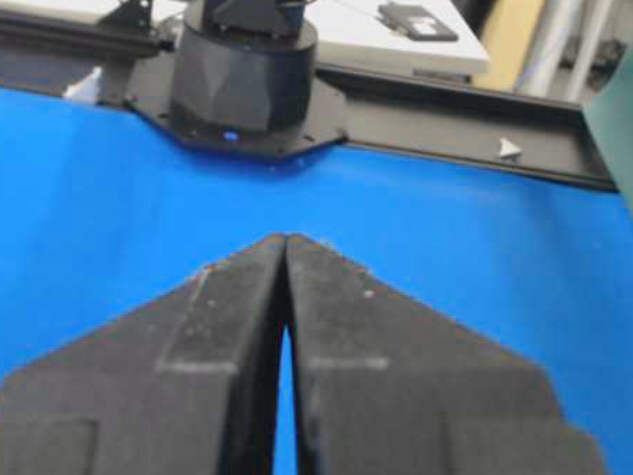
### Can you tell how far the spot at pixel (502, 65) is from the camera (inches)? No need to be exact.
106 inches

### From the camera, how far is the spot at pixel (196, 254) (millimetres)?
658 millimetres

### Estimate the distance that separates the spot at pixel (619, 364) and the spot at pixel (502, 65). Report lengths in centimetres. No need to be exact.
216 centimetres

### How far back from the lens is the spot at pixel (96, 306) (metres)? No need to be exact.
0.59 metres

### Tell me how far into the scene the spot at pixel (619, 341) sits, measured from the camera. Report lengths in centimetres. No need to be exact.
68 centimetres

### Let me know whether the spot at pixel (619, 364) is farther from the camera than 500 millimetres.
Yes

